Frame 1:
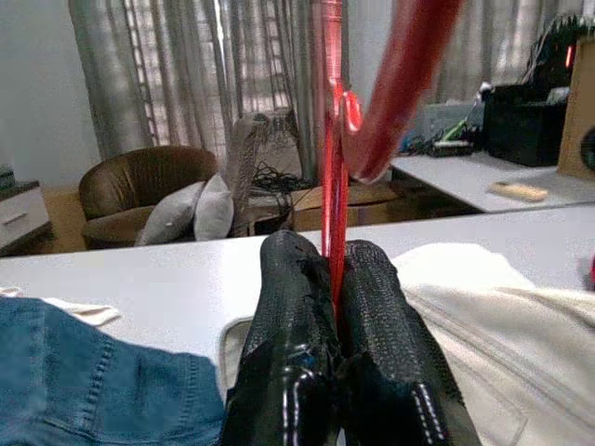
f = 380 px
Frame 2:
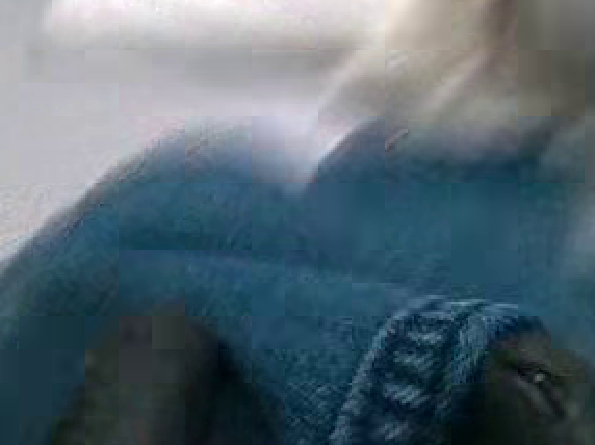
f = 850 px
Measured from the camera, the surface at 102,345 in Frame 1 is 12.9in away.
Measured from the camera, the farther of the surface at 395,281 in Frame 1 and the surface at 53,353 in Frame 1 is the surface at 53,353 in Frame 1.
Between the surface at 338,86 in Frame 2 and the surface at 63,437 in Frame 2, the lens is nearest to the surface at 63,437 in Frame 2.
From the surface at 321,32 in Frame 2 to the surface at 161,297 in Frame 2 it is 16.1in.
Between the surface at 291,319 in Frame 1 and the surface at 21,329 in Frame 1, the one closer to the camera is the surface at 291,319 in Frame 1.
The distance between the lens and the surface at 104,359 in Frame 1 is 12.3in.
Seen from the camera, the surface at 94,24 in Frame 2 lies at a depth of 20.7in.
